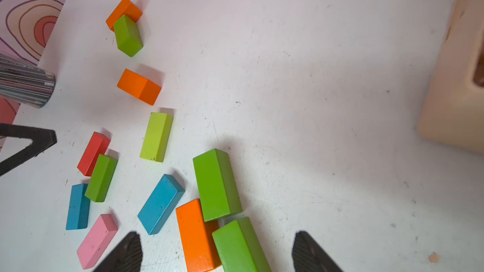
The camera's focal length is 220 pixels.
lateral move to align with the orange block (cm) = 2.2 left
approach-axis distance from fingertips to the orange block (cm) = 7.9
